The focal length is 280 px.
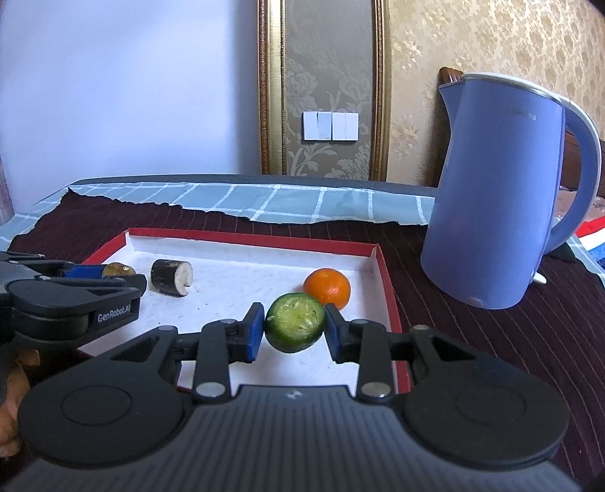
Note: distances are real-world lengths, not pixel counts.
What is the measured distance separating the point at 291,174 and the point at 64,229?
655 mm

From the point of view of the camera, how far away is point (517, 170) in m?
0.186

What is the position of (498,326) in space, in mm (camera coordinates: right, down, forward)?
(202, 85, 214)

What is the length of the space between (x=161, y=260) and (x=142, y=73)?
847mm

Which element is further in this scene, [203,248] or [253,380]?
[203,248]

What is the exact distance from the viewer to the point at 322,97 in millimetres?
768

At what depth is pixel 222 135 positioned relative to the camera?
2.881 feet

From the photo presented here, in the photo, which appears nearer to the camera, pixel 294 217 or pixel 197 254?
pixel 197 254

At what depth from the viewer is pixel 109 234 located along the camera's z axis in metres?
0.386

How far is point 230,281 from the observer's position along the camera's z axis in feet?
0.946

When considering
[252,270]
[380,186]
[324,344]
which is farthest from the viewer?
[380,186]

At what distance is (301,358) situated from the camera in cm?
20.3

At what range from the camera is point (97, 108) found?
0.768 metres

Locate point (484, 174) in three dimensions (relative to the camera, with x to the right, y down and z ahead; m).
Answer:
(0.174, -0.060, 0.210)

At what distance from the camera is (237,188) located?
551 millimetres

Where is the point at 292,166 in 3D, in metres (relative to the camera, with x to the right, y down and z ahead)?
(-0.003, -0.227, 0.855)

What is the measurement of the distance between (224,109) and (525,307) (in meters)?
0.923

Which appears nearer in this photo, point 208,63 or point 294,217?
point 294,217

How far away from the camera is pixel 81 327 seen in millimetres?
92

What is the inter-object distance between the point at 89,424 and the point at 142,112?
1.026 metres

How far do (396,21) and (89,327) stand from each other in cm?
107.6

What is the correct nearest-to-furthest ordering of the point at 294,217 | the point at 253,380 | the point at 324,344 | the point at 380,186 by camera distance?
the point at 253,380, the point at 324,344, the point at 294,217, the point at 380,186

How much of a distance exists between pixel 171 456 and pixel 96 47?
1.190m
